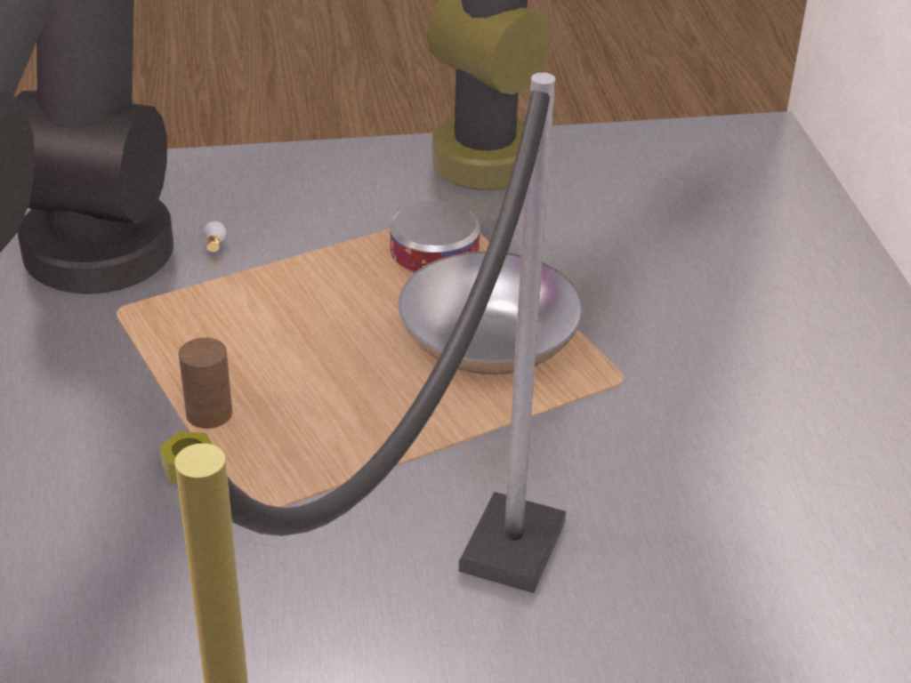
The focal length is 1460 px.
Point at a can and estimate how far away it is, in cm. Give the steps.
Pixel: (431, 233)
Edge pixels: (391, 245), (475, 217)
Span in pixels = √((475 − 391)² + (245 − 217)²) = 89 px
Real span ≈ 8.6 cm
Depth = focal length × real span ÷ span in pixels = 1460 × 8.6 ÷ 89 = 141.1 cm
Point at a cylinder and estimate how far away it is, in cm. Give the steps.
Pixel: (205, 382)
Edge pixels: (201, 337), (210, 427)
Span in pixels = √((210 − 201)² + (427 − 337)²) = 90 px
Real span ≈ 7.5 cm
Depth = focal length × real span ÷ span in pixels = 1460 × 7.5 ÷ 90 = 121.7 cm
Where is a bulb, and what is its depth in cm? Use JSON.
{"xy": [213, 235], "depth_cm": 139.1}
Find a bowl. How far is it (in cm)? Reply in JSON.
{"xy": [495, 333], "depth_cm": 129.6}
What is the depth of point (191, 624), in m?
1.034
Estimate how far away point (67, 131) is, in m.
1.277
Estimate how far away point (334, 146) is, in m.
1.558
